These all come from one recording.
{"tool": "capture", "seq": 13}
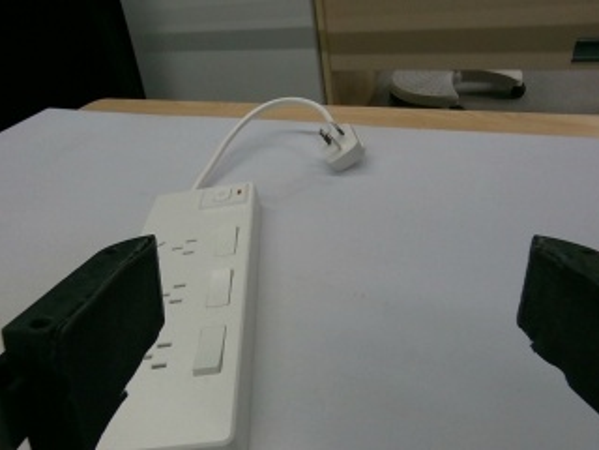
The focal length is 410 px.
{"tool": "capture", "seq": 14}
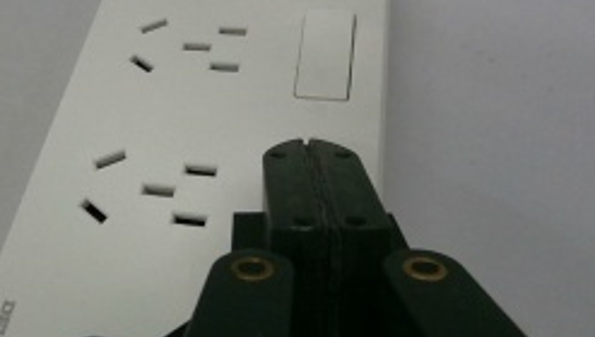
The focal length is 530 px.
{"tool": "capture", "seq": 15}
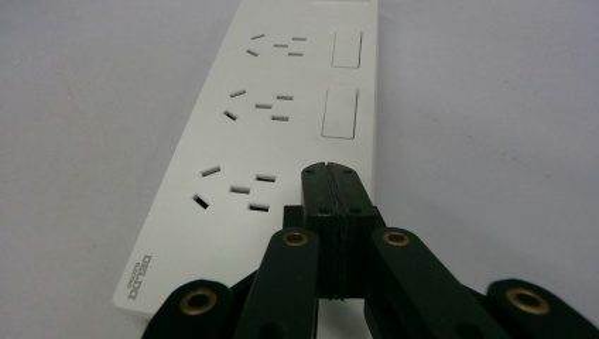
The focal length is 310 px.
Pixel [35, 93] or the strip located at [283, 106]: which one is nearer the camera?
Looking at pixel [35, 93] and the strip located at [283, 106], what sits nearer the lens is the strip located at [283, 106].
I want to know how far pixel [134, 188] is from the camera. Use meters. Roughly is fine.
The camera is separated from pixel [134, 188] by 0.15 meters.
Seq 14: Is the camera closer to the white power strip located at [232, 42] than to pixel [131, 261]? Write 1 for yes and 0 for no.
0
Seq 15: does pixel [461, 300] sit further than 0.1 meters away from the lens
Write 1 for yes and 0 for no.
0
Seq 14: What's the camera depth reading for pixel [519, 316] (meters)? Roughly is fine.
The distance from the camera to pixel [519, 316] comes out to 0.13 meters.
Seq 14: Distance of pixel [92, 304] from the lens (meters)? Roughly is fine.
Pixel [92, 304] is at a depth of 0.11 meters.
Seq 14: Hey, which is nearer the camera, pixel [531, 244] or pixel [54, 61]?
Of pixel [531, 244] and pixel [54, 61], the shallower in depth is pixel [531, 244].
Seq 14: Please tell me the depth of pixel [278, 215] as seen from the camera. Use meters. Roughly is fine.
Measured from the camera, pixel [278, 215] is 0.08 meters away.
